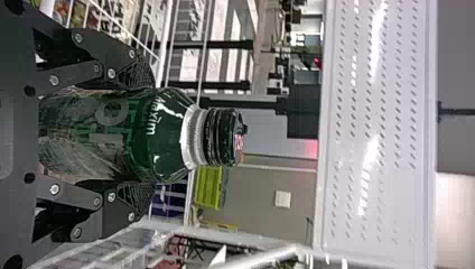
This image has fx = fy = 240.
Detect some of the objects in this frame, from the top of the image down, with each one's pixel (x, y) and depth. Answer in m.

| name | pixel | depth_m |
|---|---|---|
| yellow-green plastic bin | [210, 192] | 1.844 |
| white perforated metal shelf | [374, 204] | 0.415 |

